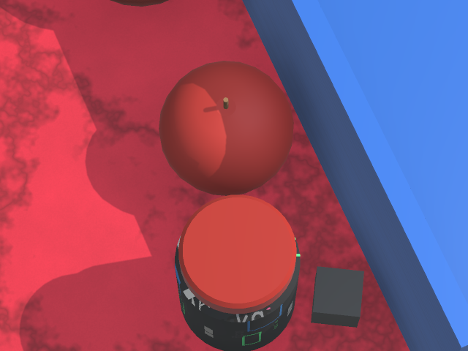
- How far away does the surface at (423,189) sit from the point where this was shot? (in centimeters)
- Approx. 88.1 cm
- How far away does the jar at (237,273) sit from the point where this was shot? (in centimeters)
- Approx. 77.1 cm
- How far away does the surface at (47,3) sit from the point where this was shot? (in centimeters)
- Approx. 91.9 cm
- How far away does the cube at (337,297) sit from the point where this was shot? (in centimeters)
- Approx. 84.1 cm
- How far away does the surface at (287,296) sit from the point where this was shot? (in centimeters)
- Approx. 78.7 cm
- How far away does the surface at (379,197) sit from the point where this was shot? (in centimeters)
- Approx. 77.5 cm
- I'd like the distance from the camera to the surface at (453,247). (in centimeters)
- Approx. 87.1 cm
